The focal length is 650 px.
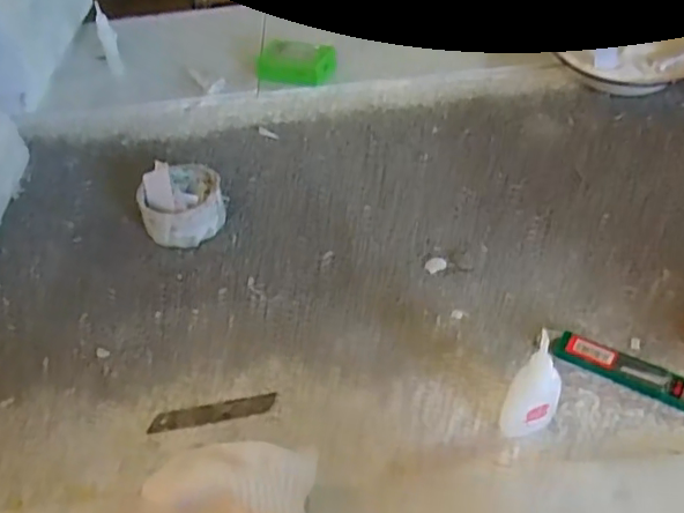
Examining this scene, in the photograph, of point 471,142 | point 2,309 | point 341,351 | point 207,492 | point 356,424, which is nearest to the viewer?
point 207,492

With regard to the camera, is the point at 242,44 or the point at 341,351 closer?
the point at 341,351

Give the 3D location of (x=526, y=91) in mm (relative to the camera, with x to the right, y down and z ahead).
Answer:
(232, -208, 830)

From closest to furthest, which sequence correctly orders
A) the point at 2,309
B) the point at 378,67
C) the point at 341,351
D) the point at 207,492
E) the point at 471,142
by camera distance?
the point at 207,492
the point at 341,351
the point at 2,309
the point at 471,142
the point at 378,67

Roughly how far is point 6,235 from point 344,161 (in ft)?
1.244

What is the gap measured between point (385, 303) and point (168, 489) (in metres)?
0.248

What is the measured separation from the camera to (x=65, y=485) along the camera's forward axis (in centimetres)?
47.1

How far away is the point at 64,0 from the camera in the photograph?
0.972 m

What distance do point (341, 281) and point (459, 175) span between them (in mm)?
202

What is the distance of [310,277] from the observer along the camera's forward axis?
62.0 centimetres

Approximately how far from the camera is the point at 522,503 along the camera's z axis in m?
0.433

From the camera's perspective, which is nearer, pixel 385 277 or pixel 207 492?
pixel 207 492

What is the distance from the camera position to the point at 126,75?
91.6 cm

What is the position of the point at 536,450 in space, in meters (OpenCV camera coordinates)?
(0.138, 0.137, 0.467)

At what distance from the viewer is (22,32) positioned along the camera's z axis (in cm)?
84.5

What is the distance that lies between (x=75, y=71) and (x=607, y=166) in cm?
72.7

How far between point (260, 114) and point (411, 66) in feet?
0.736

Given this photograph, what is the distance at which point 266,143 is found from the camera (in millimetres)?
785

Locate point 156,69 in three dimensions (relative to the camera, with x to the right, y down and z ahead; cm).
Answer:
(-26.2, -26.3, 91.3)

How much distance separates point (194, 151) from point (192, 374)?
330 mm

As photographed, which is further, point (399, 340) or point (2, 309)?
point (2, 309)

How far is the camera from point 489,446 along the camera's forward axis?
472mm

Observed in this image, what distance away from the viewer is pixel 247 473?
412 millimetres
